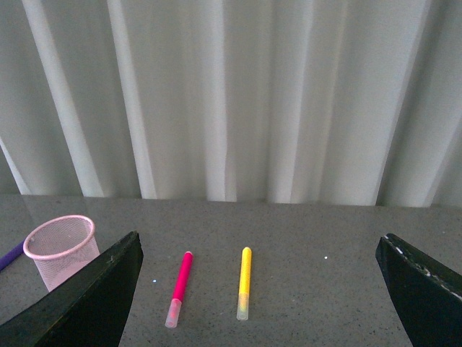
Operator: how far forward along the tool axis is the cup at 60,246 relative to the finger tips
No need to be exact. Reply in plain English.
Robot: The along-axis distance from the fingertips to the cup at 60,246 works out to 23 cm.
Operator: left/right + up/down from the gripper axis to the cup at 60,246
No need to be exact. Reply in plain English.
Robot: The alignment correction needed for the cup at 60,246 in the end effector's frame is 25 cm left and 22 cm down.
